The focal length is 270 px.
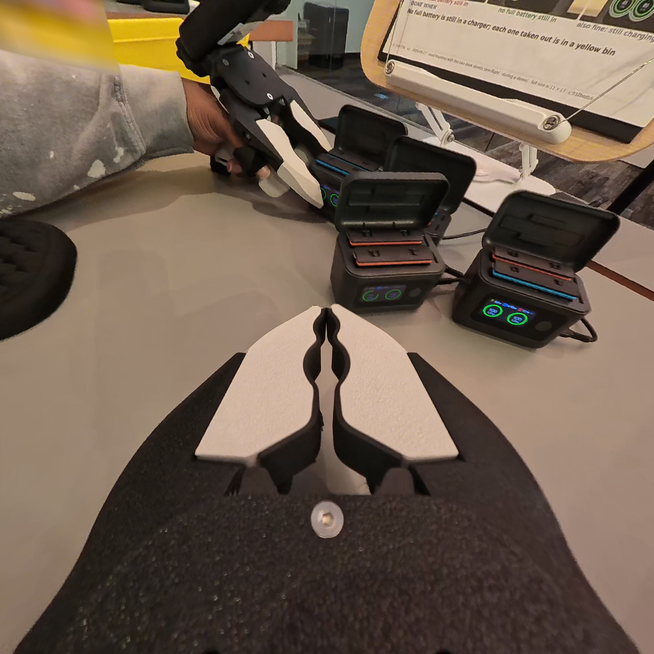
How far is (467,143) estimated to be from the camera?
2.52 meters

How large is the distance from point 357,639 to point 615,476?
0.22 meters

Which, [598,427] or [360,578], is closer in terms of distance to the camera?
[360,578]

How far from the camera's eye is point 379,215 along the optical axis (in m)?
0.20

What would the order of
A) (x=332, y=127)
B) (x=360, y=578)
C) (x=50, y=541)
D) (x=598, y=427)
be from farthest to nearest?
(x=332, y=127) > (x=598, y=427) > (x=50, y=541) > (x=360, y=578)

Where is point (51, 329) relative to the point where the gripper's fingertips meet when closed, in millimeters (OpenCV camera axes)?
(-191, 11, 46)

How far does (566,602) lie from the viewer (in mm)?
43

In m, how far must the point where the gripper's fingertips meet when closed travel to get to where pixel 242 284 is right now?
0.12

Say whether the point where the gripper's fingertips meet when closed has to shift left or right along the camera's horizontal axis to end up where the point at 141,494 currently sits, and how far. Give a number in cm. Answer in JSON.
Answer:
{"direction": "left", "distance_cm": 3.8}

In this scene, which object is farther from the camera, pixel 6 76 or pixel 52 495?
pixel 6 76

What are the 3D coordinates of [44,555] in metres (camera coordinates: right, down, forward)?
(-0.126, 0.102, 0.122)

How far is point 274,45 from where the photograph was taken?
331.5 centimetres

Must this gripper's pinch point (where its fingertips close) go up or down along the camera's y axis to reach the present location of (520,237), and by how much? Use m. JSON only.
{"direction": "up", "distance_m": 0.063}

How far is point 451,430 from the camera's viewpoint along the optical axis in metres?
0.07

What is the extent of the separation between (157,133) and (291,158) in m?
0.14

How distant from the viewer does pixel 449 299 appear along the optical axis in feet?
0.82

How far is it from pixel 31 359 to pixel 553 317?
35.1 cm

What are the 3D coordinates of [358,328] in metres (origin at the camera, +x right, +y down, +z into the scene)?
(0.012, 0.000, 0.108)

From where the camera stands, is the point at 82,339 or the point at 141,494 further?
the point at 82,339

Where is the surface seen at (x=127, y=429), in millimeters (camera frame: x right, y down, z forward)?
(-114, 59, 157)

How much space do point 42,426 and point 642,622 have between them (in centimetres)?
31.8

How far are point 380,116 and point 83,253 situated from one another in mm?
296

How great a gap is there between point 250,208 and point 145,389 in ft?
0.72

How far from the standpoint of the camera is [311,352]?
0.10 meters

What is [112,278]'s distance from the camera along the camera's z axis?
0.22m

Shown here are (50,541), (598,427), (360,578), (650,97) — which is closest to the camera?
(360,578)

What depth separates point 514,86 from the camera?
264mm
